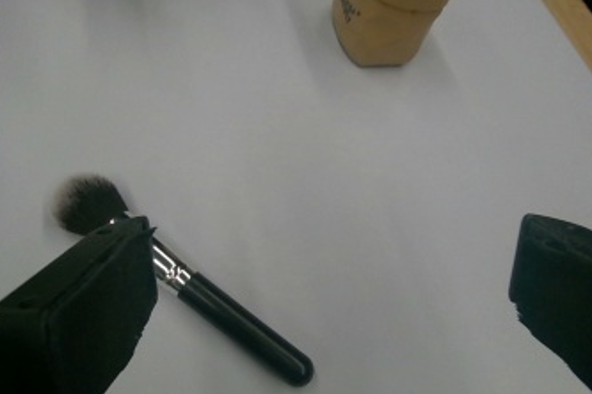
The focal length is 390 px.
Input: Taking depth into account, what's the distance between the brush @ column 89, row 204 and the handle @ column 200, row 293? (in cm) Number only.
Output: 7.3
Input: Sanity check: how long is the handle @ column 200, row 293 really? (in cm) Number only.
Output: 7.7
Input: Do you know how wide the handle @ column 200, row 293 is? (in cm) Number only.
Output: 1.4
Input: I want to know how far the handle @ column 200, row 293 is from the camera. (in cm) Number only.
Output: 19.4
